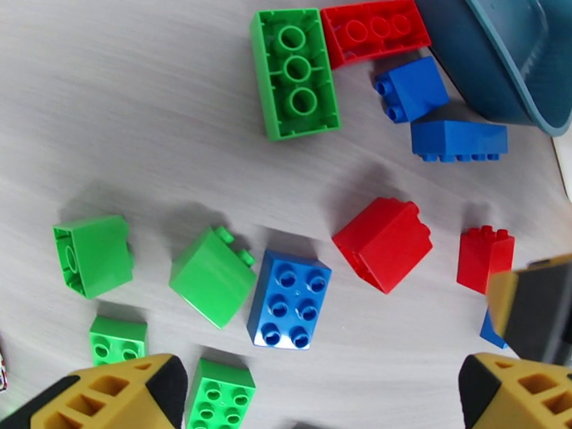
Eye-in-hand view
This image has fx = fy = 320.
(1) Suppose someone at the camera is told the blue brick seen at (x=292, y=282) is leftward of the red square seen at (x=384, y=242). Were they told the truth?
[a] no [b] yes
Solution: b
(2) If this photo were rotated 180 degrees, which side would the red square seen at (x=384, y=242) be on, right or left?
[a] left [b] right
Solution: a
(3) Laying a cloth over one half of the frame, right or left, which half leaves the part of the teal bin seen at (x=518, y=61) uncovered?
[a] left [b] right
Solution: a
